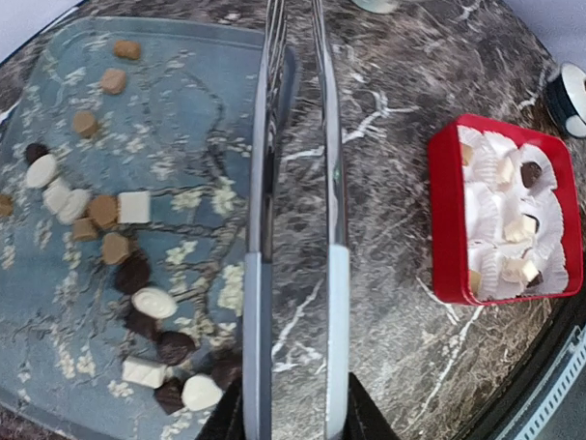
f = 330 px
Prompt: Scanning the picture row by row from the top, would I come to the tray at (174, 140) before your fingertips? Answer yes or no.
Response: yes

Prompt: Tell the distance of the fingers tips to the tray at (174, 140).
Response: 26.2 cm

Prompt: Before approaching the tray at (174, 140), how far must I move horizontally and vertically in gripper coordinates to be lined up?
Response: 11.1 cm to the left; 2.8 cm up

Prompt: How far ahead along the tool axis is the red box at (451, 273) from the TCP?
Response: 16.5 cm

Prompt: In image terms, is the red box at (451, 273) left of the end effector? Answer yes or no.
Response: no

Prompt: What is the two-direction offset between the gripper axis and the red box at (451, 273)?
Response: 14.5 cm to the right; 7.4 cm down

